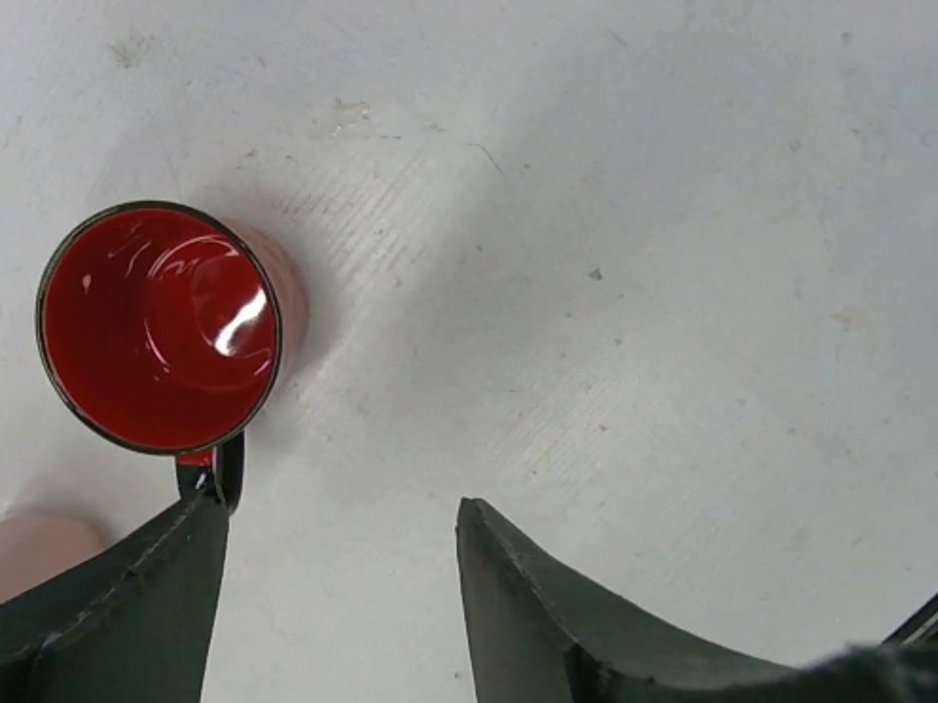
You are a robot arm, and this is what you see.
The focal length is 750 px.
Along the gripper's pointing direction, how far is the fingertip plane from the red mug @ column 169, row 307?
~17.1 cm
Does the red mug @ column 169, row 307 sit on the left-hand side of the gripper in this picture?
Yes
